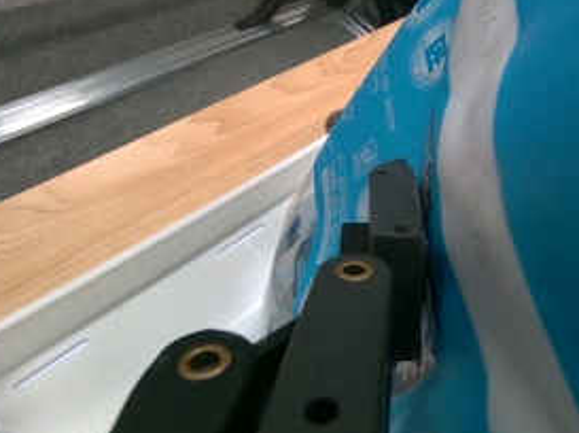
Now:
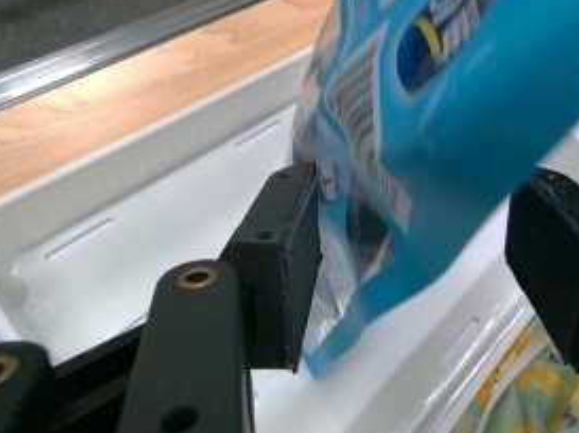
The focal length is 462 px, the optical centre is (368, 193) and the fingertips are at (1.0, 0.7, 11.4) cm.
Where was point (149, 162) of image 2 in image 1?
[128, 279]
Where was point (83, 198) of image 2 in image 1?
[58, 322]
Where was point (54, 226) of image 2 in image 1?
[25, 351]
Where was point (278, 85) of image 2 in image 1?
[263, 192]
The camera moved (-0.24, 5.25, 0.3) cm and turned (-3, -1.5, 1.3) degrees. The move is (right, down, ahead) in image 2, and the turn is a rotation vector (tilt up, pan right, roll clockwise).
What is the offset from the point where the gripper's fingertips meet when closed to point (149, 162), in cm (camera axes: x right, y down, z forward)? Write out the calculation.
Match in image 1: (128, 279)
Lens distortion: small
Corrected for the turn = (128, 279) rotated by (3, 1.5, -1.3) degrees = (147, 258)
Parallax in y = 258 - 162 = 96 px
Pixels from centre = 258 - 193 = 65 px
Depth = (focal length × move down - pixels from centre × move ahead) / parallax = (462 × 5.25 - 65 × 0.3) / 96 = (2425.5 - 19.5) / 96 = 2406 / 96 = 25.1 cm
Right of the camera = (x - centre x) × depth / focal length = (149 - 368) × 25.1 / 462 = -11.9 cm
Down from the camera = (y - centre y) × depth / focal length = (162 - 193) × 25.1 / 462 = -1.7 cm
From the fingertips = (right, down, depth) - fingertips = (-11.9, -1.7, 25.1) - (1.0, 0.7, 11.4) = (-12.9, -2.4, 13.7) cm
Between the fingers? no
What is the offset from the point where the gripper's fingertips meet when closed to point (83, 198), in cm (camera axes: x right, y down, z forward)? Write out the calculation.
Match in image 1: (58, 322)
Lens distortion: small
Corrected for the turn = (58, 322) rotated by (3, 1.5, -1.3) degrees = (82, 301)
Parallax in y = 301 - 198 = 103 px
Pixels from centre = 301 - 193 = 108 px
Depth = (focal length × move down - pixels from centre × move ahead) / parallax = (462 × 5.25 - 108 × 0.3) / 103 = (2425.5 - 32.4) / 103 = 2393.1 / 103 = 23.2 cm
Right of the camera = (x - centre x) × depth / focal length = (83 - 368) × 23.2 / 462 = -14.3 cm
Down from the camera = (y - centre y) × depth / focal length = (198 - 193) × 23.2 / 462 = 0.3 cm
From the fingertips = (right, down, depth) - fingertips = (-14.3, 0.3, 23.2) - (1.0, 0.7, 11.4) = (-15.3, -0.4, 11.8) cm
Between the fingers? no
